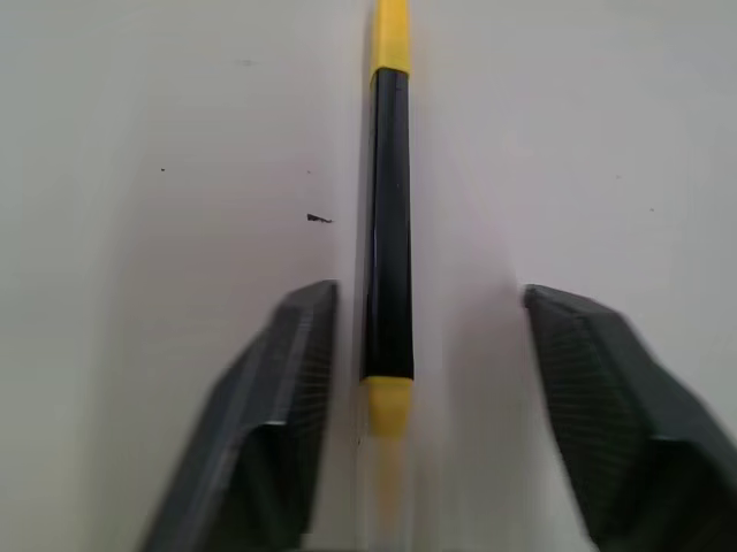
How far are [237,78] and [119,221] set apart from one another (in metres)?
0.046

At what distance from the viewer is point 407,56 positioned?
0.377 ft

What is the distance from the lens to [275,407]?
2.45 inches

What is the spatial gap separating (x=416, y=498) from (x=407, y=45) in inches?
4.24

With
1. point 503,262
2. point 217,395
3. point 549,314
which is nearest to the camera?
point 217,395

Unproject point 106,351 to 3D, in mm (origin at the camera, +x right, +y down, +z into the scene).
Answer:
(-54, 16, 95)

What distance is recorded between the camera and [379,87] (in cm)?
11.1

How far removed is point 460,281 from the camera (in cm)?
10.8

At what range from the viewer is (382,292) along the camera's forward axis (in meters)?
0.094

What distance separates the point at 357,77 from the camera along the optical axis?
0.393 feet

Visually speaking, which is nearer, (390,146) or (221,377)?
(221,377)

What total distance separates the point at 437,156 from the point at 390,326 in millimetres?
48

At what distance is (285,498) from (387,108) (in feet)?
0.281

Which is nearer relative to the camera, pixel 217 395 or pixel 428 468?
pixel 217 395

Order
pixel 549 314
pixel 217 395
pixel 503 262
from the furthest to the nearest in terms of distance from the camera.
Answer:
pixel 503 262 → pixel 549 314 → pixel 217 395

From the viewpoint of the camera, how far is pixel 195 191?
0.352 ft

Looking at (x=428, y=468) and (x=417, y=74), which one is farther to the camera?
(x=417, y=74)

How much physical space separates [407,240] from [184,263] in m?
0.050

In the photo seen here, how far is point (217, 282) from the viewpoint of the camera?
10.3 cm

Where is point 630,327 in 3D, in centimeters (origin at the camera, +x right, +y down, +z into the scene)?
(4.4, 0.9, 7.4)

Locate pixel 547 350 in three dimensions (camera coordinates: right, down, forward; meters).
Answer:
(0.036, 0.015, 0.087)

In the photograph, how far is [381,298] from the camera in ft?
0.309
